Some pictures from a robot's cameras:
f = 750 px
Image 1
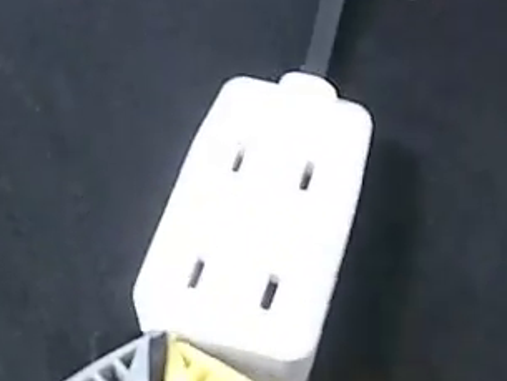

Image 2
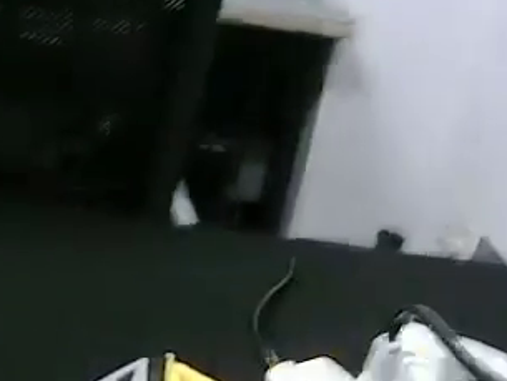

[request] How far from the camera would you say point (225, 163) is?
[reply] 2.129 m
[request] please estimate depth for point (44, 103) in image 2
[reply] 0.579 m
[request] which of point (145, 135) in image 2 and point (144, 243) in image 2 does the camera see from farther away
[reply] Point (145, 135) in image 2
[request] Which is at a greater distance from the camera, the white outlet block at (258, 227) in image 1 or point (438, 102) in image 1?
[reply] Point (438, 102) in image 1
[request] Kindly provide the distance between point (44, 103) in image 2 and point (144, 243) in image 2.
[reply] 0.237 m
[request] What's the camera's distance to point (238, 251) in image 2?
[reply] 0.400 m
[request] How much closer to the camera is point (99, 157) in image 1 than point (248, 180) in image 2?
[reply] 1.995 m
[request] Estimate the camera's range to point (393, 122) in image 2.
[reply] 1.985 m
